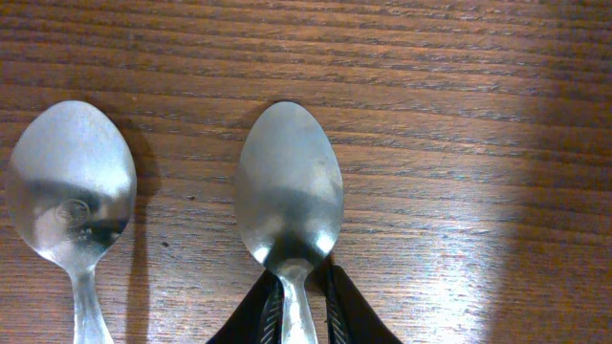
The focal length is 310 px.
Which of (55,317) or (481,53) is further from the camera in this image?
(55,317)

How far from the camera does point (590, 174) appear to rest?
88 mm

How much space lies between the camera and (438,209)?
9.1 centimetres

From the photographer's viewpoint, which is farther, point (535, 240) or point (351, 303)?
point (535, 240)

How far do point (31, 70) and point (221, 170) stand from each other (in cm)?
5.7

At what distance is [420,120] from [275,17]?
0.154 ft

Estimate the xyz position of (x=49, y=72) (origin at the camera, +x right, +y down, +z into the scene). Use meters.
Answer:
(-0.070, -0.027, 0.083)

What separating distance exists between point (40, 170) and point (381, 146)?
8.7cm

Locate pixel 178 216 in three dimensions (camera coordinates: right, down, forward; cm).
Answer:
(-3.8, 1.3, 9.2)

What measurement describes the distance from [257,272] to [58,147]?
6.3 cm

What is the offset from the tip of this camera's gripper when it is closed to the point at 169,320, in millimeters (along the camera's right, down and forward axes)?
(-44, 15, 5)

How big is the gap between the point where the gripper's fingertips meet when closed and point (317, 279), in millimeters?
5

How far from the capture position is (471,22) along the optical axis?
7.9 centimetres

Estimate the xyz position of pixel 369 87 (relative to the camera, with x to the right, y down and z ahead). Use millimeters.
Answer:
(17, -23, 83)

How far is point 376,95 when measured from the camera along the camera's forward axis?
83 mm

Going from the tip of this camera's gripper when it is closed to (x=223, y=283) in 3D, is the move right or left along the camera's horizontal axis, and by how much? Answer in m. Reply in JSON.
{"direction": "left", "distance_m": 0.025}

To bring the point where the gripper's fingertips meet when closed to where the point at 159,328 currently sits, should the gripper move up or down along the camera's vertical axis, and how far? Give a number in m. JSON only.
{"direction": "down", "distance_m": 0.017}

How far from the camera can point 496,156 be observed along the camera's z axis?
0.09 meters

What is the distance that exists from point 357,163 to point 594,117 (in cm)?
6.6

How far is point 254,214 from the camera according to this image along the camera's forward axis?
0.283 feet

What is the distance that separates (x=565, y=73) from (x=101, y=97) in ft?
0.41

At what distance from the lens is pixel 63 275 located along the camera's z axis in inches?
3.83

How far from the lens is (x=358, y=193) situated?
9.0 cm

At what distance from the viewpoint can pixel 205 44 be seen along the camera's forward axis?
8.1 cm
